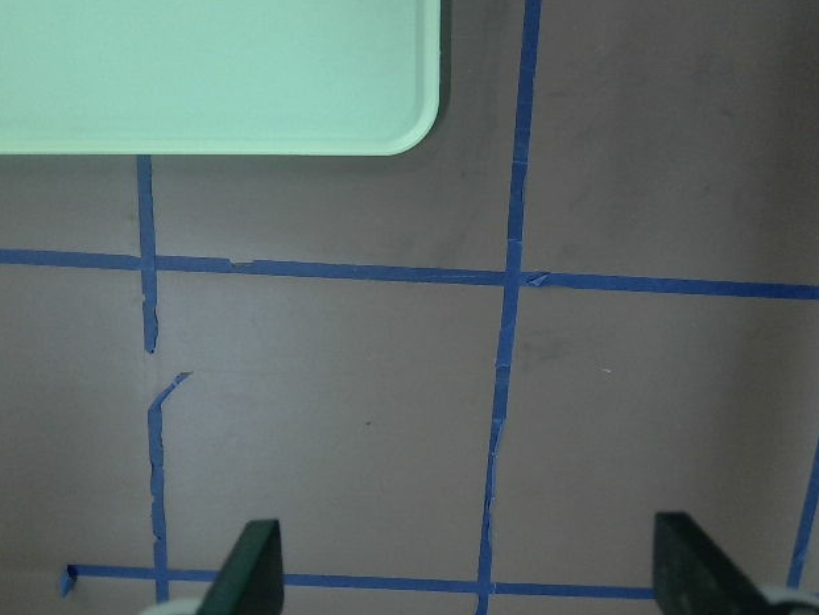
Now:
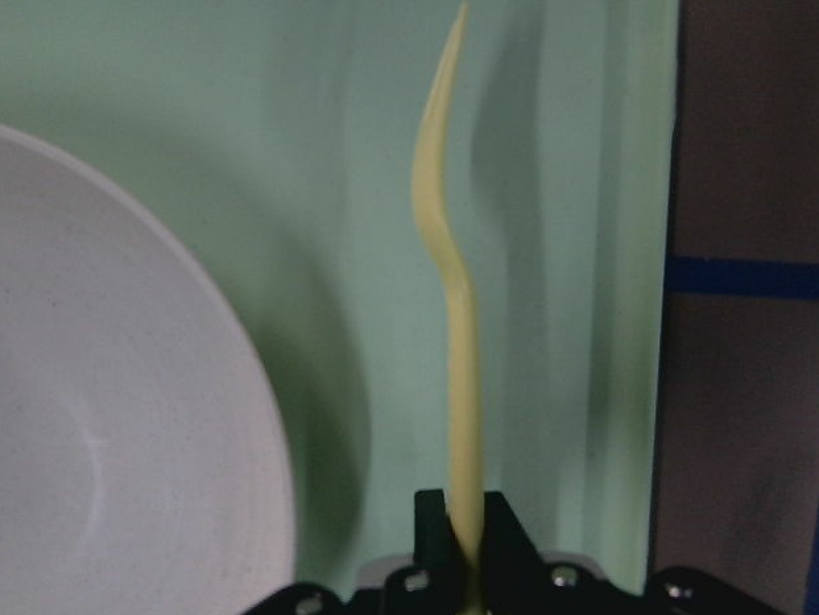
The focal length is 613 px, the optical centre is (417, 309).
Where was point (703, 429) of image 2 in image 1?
out of view
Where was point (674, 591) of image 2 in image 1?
on the gripper
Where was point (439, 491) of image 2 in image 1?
on the gripper
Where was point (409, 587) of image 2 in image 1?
on the gripper
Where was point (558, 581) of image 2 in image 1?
on the gripper
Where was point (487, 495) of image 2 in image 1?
on the gripper
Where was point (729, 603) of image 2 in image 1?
on the gripper
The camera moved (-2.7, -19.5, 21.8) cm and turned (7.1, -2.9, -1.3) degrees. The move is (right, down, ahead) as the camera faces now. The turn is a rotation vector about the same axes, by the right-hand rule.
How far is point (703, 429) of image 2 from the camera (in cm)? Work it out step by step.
Match in image 1: out of view, so can't triangulate
Depth by eye ≈ 17.1 cm
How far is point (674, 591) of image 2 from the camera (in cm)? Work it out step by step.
Match in image 1: it moves with the camera, so can't triangulate
Depth by eye ≈ 10.5 cm
